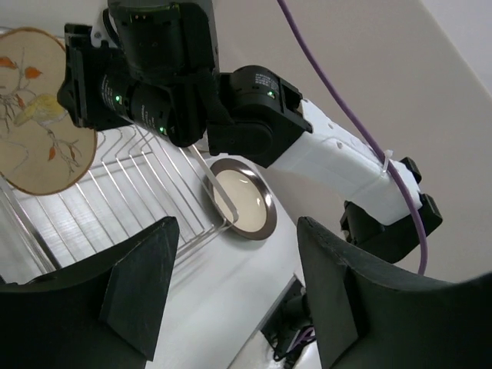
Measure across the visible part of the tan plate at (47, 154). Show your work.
Actual size ≈ 19.0 cm
Edges: (48, 34), (48, 194)
Size in the image = 194 − 34 = 160 px
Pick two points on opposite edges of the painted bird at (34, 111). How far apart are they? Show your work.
Actual size ≈ 3.4 cm
Edges: (28, 103), (46, 125)
Size in the image = √((46 − 28)² + (125 − 103)²) = 28 px
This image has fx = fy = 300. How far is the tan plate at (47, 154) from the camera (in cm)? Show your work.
Distance from the camera = focal length × actual size / size in the image = 300 × 19.0 / 160 = 35.6 cm
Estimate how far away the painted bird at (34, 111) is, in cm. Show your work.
Distance from the camera = focal length × actual size / size in the image = 300 × 3.4 / 28 = 36.4 cm
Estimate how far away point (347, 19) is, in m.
0.706
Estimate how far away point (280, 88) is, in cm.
27.6
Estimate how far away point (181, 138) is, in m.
0.260
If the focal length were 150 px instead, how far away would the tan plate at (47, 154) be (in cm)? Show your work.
Distance from the camera = focal length × actual size / size in the image = 150 × 19.0 / 160 = 17.8 cm
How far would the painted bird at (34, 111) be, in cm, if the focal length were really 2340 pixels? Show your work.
Distance from the camera = focal length × actual size / size in the image = 2340 × 3.4 / 28 = 284.1 cm
